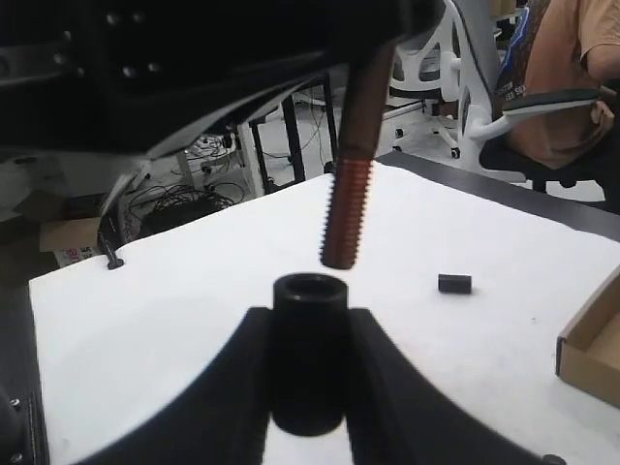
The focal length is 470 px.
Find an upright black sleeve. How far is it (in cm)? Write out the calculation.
Pixel: (307, 372)
Edges: (310, 273), (310, 436)
Apparent size = 436 - 273 = 163 px
Real size ≈ 3.6 cm
Distance from the camera = focal length × real size / apparent size = 470 × 3.6 / 163 = 10.4 cm
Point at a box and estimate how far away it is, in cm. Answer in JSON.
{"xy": [590, 340], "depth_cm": 41.1}
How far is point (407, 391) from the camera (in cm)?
8.0
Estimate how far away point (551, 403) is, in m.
0.37
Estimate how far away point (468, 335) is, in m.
0.45
